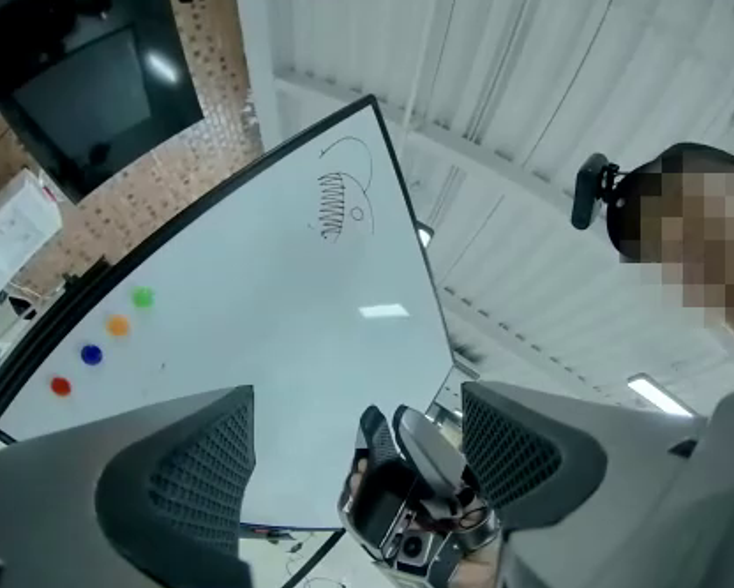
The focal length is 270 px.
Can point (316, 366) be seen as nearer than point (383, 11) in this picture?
Yes

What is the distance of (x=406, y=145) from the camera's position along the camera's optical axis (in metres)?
1.853

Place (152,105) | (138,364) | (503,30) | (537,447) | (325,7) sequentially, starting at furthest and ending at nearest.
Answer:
(325,7) → (503,30) → (152,105) → (138,364) → (537,447)

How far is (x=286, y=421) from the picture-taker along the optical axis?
0.554 meters

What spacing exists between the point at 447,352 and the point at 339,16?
2194 millimetres

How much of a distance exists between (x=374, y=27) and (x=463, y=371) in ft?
13.832

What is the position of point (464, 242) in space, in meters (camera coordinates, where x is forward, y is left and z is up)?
(2.316, -0.897, 0.454)

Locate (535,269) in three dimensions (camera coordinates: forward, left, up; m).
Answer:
(2.027, -1.420, 0.176)

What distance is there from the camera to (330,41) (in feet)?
4.649

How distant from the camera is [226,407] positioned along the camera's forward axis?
75 millimetres

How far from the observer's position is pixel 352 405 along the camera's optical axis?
72.0cm

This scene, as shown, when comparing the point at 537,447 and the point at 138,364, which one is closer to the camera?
the point at 537,447

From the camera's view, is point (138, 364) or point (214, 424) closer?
point (214, 424)

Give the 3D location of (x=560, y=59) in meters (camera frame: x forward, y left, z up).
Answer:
(0.842, -0.987, 1.131)

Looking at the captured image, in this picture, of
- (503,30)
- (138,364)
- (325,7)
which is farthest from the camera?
(325,7)

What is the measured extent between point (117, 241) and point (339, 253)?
202.4 cm

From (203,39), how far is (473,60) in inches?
67.53

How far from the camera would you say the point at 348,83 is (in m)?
1.668

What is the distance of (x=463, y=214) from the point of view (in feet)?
6.805

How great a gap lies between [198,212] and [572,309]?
9.016ft

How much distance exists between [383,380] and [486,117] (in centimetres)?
159.2

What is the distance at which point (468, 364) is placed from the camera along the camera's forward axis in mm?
3945

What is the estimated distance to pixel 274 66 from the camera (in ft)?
5.557
